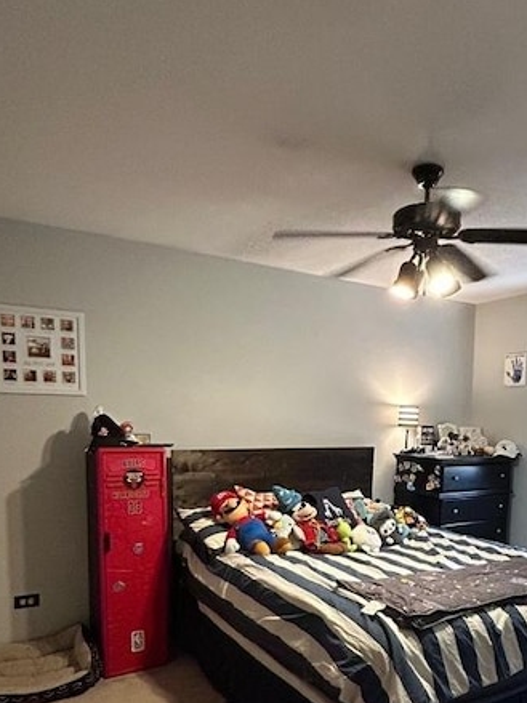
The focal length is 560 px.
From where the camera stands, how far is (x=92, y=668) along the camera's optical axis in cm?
292

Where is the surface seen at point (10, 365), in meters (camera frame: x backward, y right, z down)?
(-3.46, -1.41, 0.14)

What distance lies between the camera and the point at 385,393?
457 centimetres

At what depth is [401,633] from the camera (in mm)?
1836

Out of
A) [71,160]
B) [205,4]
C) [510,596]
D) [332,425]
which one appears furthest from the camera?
[332,425]

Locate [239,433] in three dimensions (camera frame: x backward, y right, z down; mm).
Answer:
(-4006, -155, 616)

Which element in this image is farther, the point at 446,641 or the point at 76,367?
the point at 76,367

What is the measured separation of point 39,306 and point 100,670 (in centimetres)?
211

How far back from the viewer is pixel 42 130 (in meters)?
2.48

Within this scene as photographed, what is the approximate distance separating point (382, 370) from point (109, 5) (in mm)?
3308

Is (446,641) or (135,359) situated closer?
(446,641)

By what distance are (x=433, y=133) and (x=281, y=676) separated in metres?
2.20

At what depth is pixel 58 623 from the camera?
336 cm

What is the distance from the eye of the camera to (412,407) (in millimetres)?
4530

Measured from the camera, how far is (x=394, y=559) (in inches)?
113

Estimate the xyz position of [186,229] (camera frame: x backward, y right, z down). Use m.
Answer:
(-3.55, -0.41, -0.64)

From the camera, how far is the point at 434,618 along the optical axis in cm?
188

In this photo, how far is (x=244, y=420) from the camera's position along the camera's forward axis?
4032mm

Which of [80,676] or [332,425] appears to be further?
[332,425]

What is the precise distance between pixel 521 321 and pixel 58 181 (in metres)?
3.50

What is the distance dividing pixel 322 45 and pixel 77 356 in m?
2.40

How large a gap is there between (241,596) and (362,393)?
2.31 meters

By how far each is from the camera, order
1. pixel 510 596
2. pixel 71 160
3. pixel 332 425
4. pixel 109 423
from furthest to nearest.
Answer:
pixel 332 425, pixel 109 423, pixel 71 160, pixel 510 596
